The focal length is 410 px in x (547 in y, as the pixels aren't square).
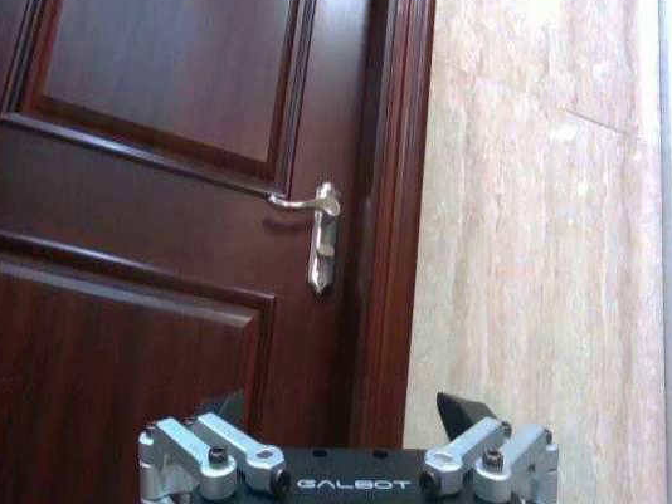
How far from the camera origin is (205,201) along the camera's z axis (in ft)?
2.133

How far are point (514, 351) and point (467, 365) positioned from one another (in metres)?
0.083

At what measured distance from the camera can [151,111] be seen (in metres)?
0.648

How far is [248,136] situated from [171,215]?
0.526 feet

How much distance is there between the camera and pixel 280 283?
66.2 cm

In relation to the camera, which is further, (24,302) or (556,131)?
(556,131)

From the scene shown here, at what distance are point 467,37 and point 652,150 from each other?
15.57 inches

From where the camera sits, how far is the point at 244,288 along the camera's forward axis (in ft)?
2.121

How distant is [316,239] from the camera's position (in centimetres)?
68.6

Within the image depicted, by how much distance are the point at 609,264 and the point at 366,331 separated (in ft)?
1.473

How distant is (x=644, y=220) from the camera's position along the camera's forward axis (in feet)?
2.469

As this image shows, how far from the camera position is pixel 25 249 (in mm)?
569

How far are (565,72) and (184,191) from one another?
2.263 ft

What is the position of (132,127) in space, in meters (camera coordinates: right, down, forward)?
(-0.322, -0.148, 0.636)

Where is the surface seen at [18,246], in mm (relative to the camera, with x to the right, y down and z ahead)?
(-458, -6, 566)

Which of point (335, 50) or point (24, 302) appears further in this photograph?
point (335, 50)

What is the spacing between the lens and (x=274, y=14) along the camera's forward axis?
2.411 ft

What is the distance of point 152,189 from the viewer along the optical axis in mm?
630

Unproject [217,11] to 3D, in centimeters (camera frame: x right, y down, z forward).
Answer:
(-20.7, -31.2, 70.5)

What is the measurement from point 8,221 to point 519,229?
2.562 feet
